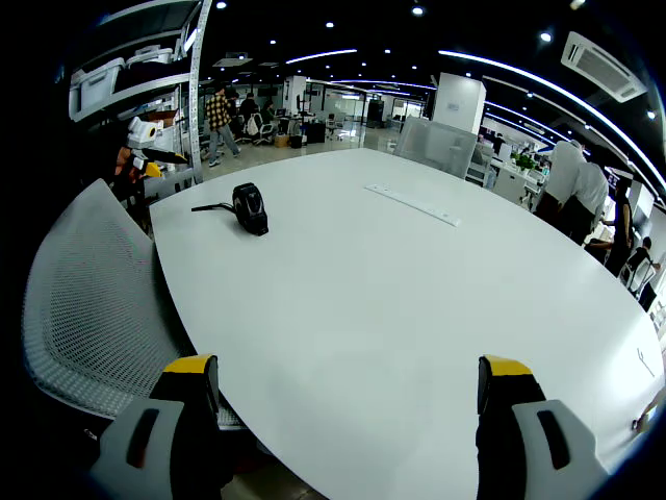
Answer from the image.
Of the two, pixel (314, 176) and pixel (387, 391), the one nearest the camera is pixel (387, 391).
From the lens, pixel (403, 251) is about 41.4 cm away.
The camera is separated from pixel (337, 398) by 19.6 cm.
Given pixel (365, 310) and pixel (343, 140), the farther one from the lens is pixel (343, 140).
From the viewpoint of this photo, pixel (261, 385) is 19.6 cm away.
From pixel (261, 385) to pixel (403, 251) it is 33.3 cm.
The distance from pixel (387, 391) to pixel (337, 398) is 5.5 cm.
